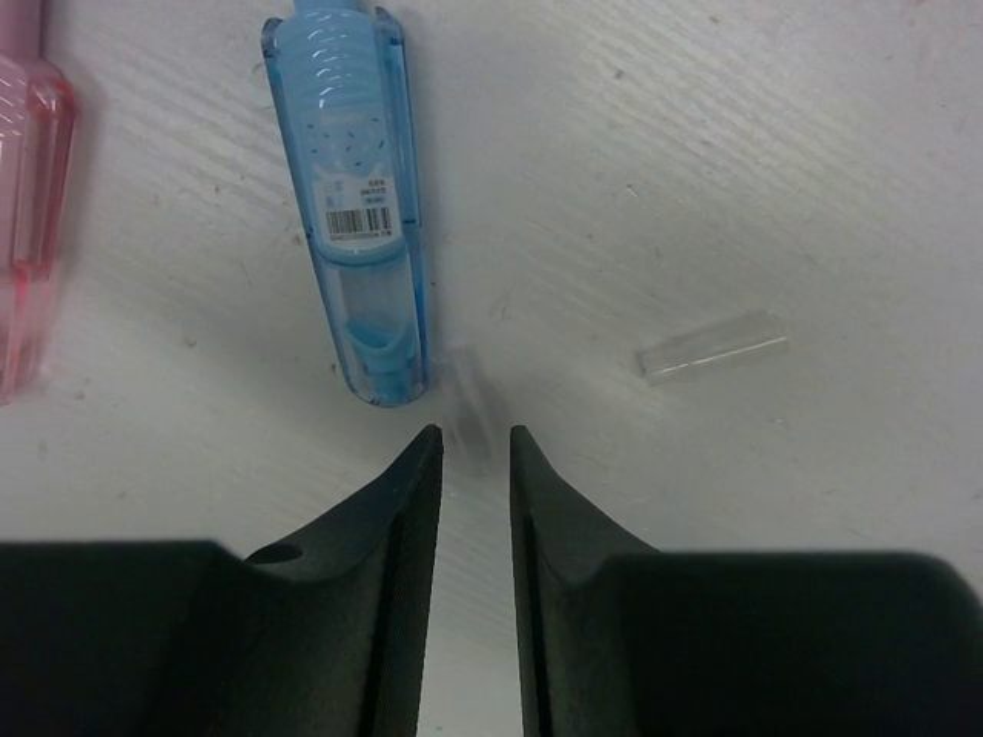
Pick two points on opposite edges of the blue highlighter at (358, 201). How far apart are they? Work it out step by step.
True span ≈ 2.5 cm
Edge pixels: (298, 208), (420, 195)
Span in pixels = √((420 - 298)² + (208 - 195)²) = 123 px
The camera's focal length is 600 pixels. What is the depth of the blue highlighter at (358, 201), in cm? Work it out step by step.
Depth = focal length × true span / span in pixels = 600 × 2.5 / 123 = 12.2 cm
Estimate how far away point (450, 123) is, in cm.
12.7
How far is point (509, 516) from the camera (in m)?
0.168
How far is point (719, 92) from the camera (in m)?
0.124
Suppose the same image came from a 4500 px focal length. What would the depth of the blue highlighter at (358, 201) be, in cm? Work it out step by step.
Depth = focal length × true span / span in pixels = 4500 × 2.5 / 123 = 91.5 cm
